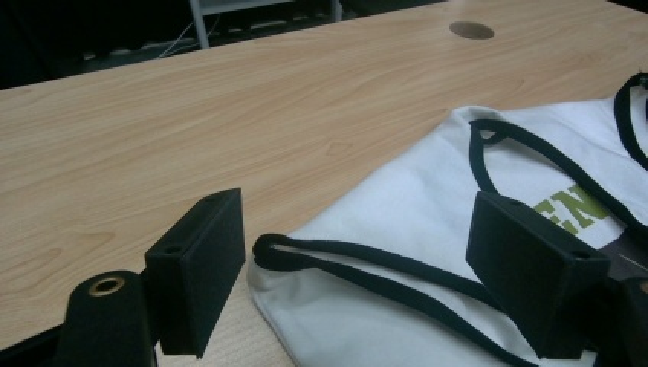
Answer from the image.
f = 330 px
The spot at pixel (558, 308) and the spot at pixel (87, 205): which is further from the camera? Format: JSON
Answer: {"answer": "spot at pixel (87, 205)"}
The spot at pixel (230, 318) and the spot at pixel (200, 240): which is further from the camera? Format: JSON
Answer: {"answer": "spot at pixel (230, 318)"}
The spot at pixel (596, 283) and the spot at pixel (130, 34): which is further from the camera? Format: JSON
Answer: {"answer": "spot at pixel (130, 34)"}
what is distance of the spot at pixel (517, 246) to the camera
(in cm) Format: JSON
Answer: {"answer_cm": 8.0}
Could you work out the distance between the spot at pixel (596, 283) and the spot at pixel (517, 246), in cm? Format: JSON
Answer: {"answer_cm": 1.7}
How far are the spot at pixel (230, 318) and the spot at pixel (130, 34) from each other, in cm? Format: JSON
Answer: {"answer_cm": 206.0}
